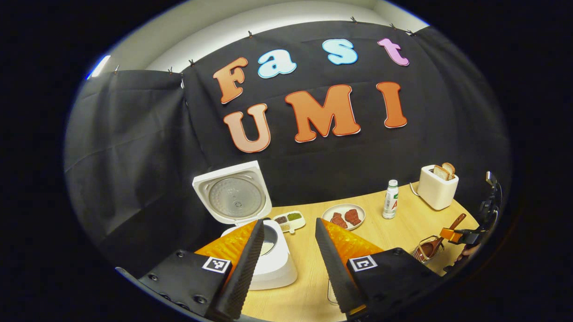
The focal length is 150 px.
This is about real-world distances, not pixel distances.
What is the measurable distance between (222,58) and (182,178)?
106.7 centimetres

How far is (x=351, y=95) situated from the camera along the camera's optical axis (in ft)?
2.157

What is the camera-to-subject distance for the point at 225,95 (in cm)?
91.5

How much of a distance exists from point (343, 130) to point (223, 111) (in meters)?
0.829

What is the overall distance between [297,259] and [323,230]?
1.562ft

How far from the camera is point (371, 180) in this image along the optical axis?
0.747 meters

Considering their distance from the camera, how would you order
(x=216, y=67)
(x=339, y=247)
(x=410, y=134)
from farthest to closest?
(x=216, y=67) → (x=410, y=134) → (x=339, y=247)

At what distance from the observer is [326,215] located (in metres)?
0.668

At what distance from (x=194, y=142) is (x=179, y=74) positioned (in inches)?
32.41

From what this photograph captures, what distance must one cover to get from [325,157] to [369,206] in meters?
0.389

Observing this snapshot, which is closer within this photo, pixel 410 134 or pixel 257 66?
pixel 410 134

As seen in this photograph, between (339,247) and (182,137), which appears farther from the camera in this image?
(182,137)

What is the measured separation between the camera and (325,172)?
0.841m

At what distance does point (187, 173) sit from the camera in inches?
35.05

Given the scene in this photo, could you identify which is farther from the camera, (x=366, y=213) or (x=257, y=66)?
(x=257, y=66)

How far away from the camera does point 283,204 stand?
1017mm

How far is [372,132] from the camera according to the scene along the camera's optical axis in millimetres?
672

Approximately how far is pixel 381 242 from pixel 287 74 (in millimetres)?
1035

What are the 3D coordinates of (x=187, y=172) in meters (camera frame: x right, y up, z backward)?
(-0.705, -0.096, -0.895)

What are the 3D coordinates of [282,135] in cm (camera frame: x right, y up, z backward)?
(-2.2, 17.0, -87.0)

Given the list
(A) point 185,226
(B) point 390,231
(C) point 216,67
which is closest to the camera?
(B) point 390,231

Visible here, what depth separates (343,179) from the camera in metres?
0.812

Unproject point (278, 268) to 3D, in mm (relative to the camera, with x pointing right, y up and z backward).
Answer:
(-20, -302, -278)
